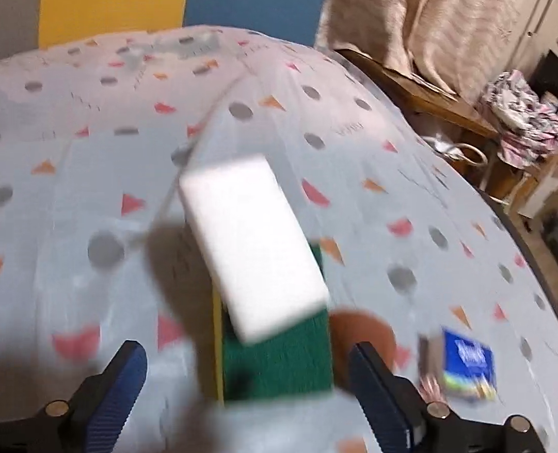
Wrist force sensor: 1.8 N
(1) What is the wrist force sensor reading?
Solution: The wrist force sensor reads 1.8 N.
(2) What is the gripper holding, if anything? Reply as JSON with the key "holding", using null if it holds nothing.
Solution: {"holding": null}
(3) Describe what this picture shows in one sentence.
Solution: A white block, a green-and-yellow sponge, a rounded brown object and a small blue-and-white item are on a white cloth patterned with grey dots and red and orange triangles, with an open black gripper in front.
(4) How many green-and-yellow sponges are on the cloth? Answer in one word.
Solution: One
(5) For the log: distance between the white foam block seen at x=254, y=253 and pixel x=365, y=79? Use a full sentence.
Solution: The actual distance between the white foam block seen at x=254, y=253 and pixel x=365, y=79 is close to 72.8 cm.
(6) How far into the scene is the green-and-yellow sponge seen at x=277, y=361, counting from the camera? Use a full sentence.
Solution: The camera depth at the green-and-yellow sponge seen at x=277, y=361 is 17.3 cm.
